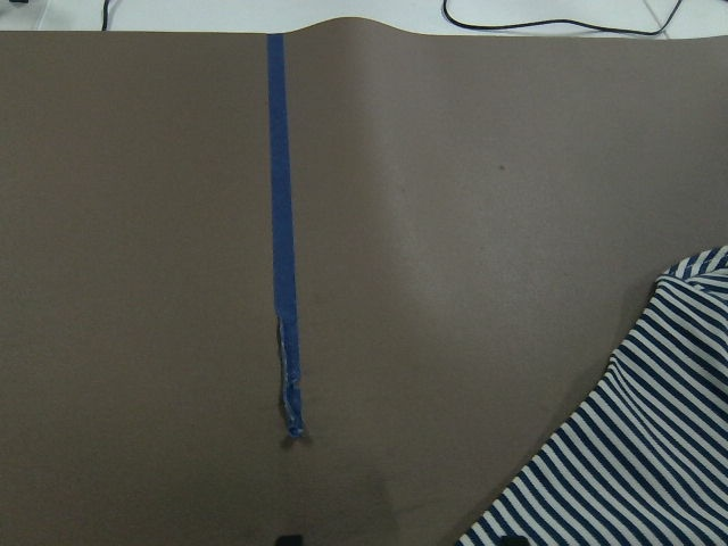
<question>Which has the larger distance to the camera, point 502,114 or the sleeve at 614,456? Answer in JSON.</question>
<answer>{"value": "point 502,114"}</answer>
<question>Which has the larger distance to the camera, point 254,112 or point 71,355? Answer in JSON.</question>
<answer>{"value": "point 254,112"}</answer>
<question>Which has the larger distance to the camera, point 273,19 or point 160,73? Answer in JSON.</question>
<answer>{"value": "point 273,19"}</answer>
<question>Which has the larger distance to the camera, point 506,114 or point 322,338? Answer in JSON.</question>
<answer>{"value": "point 506,114"}</answer>
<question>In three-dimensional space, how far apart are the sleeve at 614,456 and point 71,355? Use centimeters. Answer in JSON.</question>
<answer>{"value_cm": 22.7}</answer>
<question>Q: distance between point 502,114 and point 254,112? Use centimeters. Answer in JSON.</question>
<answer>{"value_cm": 14.6}</answer>
